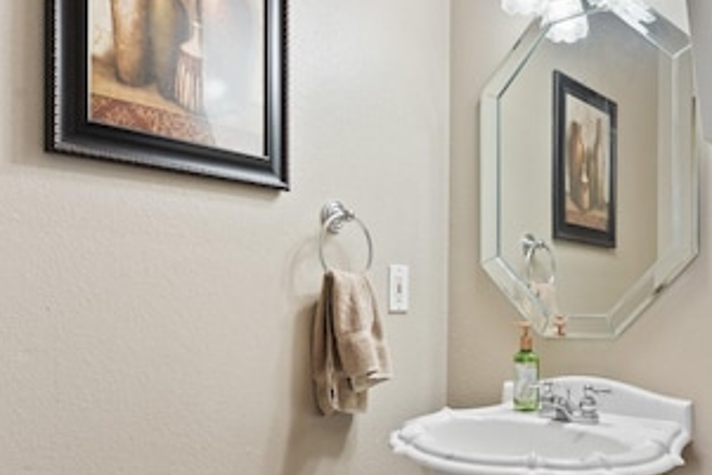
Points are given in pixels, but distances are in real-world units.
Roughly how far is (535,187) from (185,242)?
86 cm

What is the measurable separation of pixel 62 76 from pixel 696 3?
113cm

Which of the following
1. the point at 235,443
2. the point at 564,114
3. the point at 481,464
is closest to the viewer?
the point at 481,464

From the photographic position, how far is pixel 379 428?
1.73 metres

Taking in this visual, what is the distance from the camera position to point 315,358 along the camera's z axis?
61.9 inches

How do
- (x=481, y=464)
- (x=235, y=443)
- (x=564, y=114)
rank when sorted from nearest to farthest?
(x=481, y=464), (x=235, y=443), (x=564, y=114)

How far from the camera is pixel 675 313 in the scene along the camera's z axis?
148 centimetres

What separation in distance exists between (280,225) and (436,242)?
51 centimetres

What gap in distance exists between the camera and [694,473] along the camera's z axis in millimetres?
1414

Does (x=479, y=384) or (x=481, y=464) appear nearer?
(x=481, y=464)

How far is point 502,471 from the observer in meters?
1.18

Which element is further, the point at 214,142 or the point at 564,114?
the point at 564,114

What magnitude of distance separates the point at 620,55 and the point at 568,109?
0.56 ft

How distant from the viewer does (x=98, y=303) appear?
1300 millimetres

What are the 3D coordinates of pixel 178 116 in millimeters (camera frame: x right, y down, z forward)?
(-316, -213, 1406)

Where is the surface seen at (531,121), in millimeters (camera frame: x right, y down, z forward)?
(449, -288, 1802)

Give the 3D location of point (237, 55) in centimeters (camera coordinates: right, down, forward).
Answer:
(-22, -35, 150)

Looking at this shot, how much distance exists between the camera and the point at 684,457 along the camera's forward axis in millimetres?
1426

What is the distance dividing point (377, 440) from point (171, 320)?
2.03 ft

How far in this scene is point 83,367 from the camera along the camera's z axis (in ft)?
4.17

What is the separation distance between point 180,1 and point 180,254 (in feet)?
1.52

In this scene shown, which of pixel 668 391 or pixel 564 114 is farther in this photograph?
pixel 564 114

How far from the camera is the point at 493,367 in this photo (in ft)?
5.90
